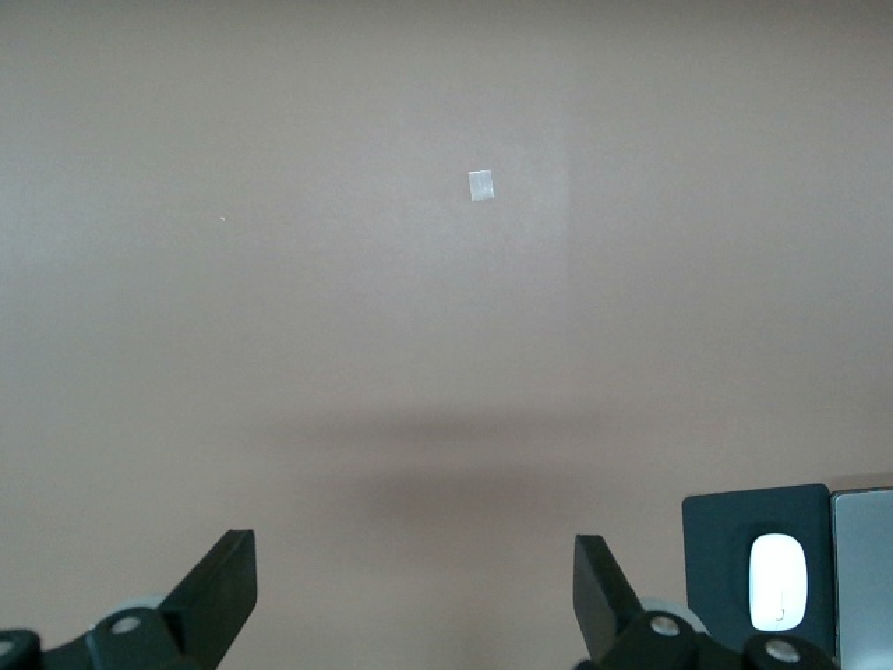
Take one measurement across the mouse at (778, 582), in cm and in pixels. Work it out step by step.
Actual size: about 6.0 cm
Edges: (749, 582), (807, 582)
Size in pixels = 807 - 749 = 58 px
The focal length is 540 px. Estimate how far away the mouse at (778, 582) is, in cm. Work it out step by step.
Depth = focal length * actual size / size in pixels = 540 * 6.0 / 58 = 55.9 cm
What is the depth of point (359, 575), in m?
0.610
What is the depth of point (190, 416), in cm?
59.6
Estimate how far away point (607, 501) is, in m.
0.594
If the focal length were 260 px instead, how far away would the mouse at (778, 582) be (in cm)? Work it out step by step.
Depth = focal length * actual size / size in pixels = 260 * 6.0 / 58 = 26.9 cm
